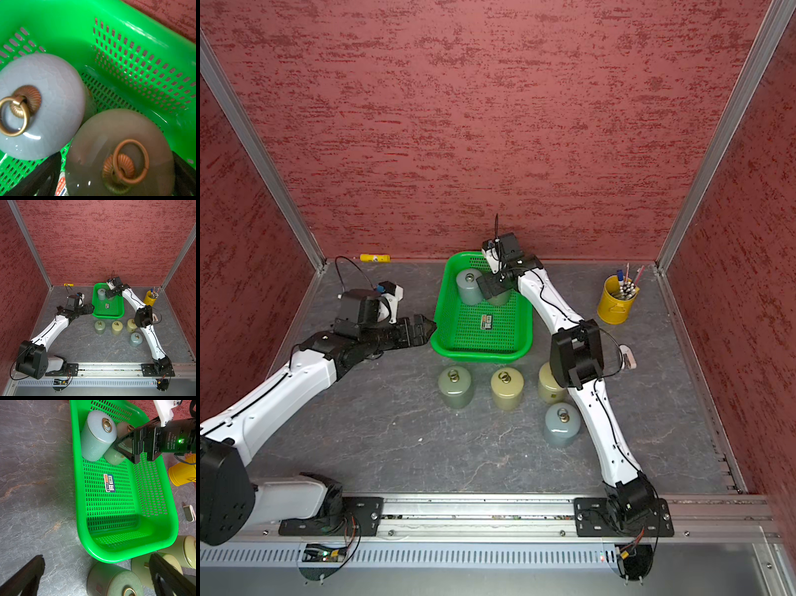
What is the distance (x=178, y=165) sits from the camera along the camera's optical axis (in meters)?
0.072

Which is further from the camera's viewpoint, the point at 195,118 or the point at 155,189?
the point at 195,118

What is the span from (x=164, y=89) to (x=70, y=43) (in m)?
0.130

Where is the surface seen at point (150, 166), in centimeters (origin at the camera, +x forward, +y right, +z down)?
(6.7, 3.3, 4.1)

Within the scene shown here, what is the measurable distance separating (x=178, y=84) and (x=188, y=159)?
3.53 inches

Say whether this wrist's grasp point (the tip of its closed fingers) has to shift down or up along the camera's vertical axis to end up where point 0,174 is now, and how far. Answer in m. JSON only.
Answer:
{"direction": "down", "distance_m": 0.051}

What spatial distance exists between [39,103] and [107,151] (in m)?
0.056

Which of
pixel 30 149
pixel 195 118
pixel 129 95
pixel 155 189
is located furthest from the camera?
pixel 129 95

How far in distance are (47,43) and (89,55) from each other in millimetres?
53

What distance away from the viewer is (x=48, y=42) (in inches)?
5.53

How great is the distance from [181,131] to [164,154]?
94mm

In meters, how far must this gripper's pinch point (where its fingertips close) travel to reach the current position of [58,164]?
0.045

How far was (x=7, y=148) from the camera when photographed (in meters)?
0.088

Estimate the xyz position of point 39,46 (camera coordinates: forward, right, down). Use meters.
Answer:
(0.138, -0.067, -0.056)

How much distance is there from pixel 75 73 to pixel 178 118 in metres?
0.140

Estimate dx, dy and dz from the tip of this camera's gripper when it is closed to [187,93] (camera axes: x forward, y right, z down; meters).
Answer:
(0.006, 0.079, -0.053)

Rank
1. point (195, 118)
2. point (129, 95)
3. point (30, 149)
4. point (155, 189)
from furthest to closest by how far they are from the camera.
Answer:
point (129, 95) > point (195, 118) > point (30, 149) > point (155, 189)

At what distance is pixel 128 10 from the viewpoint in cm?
9.2

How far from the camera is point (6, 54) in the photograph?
4.71 inches

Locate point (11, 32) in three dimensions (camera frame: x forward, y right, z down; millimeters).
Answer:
(113, -80, -58)

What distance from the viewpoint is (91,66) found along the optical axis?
181mm

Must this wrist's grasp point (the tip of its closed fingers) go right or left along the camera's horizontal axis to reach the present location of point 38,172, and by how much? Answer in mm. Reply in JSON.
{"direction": "left", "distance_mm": 51}

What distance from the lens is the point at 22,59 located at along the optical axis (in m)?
0.098

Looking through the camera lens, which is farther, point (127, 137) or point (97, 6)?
point (97, 6)

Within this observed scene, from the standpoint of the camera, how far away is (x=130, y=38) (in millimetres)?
98

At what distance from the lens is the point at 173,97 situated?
0.386 feet

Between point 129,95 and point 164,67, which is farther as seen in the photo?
point 129,95
